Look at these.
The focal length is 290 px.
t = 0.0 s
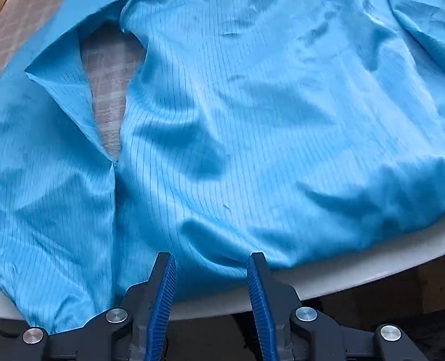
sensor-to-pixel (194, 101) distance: 0.229 m
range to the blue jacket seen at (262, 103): 0.261 m
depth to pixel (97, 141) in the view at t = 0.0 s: 0.221 m
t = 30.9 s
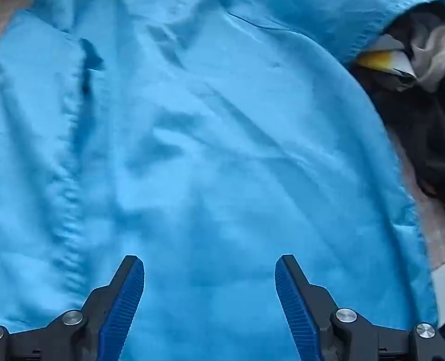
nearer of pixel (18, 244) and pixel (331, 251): pixel (18, 244)
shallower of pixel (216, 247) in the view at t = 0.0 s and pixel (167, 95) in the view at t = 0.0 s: pixel (216, 247) in the view at t = 0.0 s
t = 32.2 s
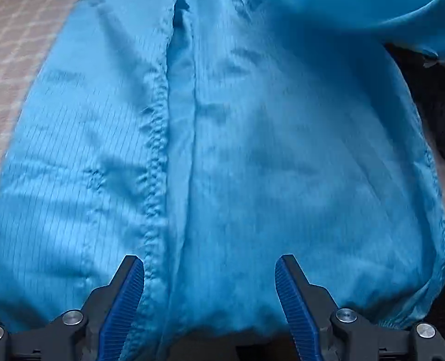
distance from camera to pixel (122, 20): 0.260 m
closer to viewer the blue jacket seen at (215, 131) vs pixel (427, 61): the blue jacket seen at (215, 131)
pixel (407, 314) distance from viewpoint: 0.228 m
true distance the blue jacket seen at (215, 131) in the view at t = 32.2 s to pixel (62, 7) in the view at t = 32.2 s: 0.317 m
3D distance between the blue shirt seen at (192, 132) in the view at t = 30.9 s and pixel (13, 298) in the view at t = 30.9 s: 0.193 m
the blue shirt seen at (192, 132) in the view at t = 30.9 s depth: 0.237 m
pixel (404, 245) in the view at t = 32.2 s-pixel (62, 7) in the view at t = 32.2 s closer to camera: pixel (404, 245) in the view at t = 32.2 s
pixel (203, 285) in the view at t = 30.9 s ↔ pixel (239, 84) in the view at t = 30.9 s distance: 0.203 m
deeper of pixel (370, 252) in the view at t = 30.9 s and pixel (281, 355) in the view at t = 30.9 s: pixel (370, 252) in the view at t = 30.9 s
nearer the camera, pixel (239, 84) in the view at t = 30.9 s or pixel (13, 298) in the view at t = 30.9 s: pixel (13, 298) in the view at t = 30.9 s
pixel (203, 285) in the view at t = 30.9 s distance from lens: 0.186 m
